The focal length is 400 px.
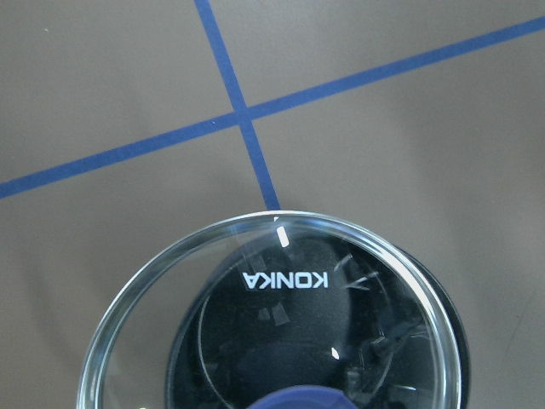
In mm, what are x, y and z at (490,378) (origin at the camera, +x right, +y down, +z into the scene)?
(179, 142, 324)

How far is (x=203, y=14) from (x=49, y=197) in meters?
0.17

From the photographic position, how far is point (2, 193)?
0.28 m

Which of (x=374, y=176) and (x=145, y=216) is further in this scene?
(x=374, y=176)

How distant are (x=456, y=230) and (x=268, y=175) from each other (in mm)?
158

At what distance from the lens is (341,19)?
0.30 metres

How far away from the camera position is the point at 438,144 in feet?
1.03

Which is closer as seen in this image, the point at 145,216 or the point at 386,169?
the point at 145,216

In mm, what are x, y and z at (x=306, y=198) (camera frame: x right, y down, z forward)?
(26, -6, 303)

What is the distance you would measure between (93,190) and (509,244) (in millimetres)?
329

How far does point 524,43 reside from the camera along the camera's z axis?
32.3 centimetres

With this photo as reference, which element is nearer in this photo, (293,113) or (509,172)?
(293,113)

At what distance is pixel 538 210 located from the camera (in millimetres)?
327

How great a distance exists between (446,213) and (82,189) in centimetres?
27.8

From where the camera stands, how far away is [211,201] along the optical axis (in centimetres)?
29.4

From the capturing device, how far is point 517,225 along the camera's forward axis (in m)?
0.33

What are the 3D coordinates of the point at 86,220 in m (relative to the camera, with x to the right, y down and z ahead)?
(-0.133, 0.010, 0.282)

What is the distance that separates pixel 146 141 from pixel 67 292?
0.399 feet

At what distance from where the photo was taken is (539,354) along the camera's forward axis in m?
0.33

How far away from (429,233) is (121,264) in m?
0.24

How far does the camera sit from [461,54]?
0.32m
